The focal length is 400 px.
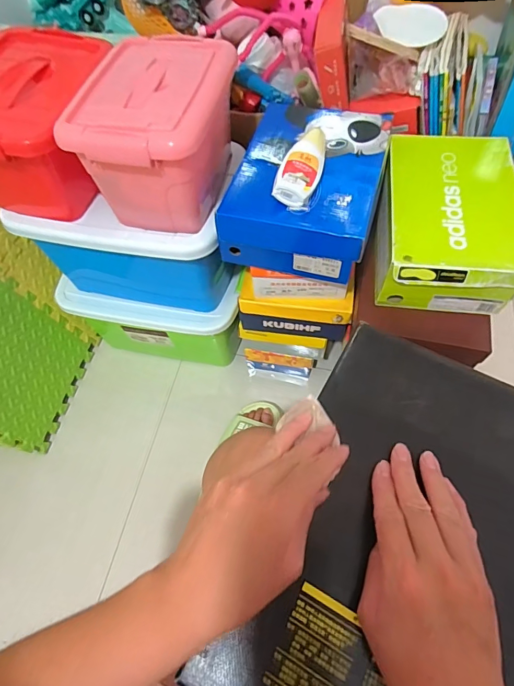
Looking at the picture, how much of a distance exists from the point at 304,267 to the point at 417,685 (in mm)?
495

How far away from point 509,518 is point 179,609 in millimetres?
230

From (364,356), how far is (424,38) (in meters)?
0.694

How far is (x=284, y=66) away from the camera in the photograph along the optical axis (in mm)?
805

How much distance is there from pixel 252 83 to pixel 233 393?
2.212ft

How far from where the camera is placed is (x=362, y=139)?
0.632 m

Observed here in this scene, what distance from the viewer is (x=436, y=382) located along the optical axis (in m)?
0.316

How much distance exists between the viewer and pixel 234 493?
24.4cm

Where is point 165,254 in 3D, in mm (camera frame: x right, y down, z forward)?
(-145, -141, 640)

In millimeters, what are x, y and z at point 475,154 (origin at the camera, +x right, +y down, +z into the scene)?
(362, -312, 667)

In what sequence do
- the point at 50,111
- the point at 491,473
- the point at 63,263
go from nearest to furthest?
the point at 491,473 → the point at 50,111 → the point at 63,263

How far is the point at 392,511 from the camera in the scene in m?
0.263

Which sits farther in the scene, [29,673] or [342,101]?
[342,101]

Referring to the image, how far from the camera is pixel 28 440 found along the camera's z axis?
0.898m

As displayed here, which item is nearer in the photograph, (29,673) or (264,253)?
(29,673)

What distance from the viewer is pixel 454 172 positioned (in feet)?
2.146

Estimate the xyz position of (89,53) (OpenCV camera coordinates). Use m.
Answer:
(-0.256, -0.443, 0.615)

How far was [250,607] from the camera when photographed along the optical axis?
0.234 m

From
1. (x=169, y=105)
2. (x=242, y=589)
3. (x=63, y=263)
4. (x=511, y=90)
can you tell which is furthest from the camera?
(x=63, y=263)

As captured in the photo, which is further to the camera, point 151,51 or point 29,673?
point 151,51

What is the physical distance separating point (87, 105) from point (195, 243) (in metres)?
0.223

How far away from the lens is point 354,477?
303 mm
